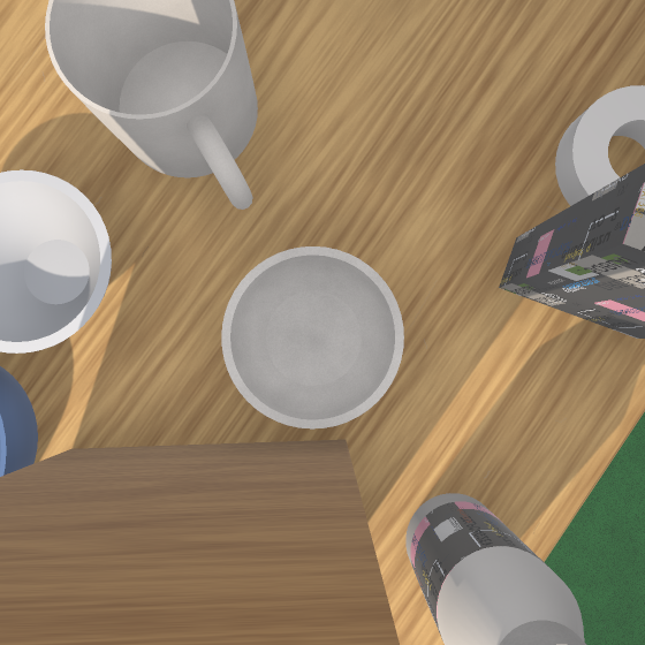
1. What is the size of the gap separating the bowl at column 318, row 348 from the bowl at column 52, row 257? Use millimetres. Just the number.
52
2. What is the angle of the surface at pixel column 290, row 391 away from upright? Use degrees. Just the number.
47
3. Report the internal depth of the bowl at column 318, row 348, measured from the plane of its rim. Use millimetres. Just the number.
23
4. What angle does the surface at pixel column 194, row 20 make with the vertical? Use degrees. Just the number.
1
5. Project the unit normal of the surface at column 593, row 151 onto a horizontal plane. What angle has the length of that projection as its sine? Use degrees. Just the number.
0
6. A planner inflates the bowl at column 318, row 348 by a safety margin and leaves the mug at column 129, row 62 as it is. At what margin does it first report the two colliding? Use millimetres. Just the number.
24
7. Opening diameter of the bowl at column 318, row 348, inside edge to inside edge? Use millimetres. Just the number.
75
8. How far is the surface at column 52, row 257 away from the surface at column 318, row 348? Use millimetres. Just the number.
141
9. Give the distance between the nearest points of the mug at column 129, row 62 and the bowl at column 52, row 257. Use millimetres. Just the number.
29
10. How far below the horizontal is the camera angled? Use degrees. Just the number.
87
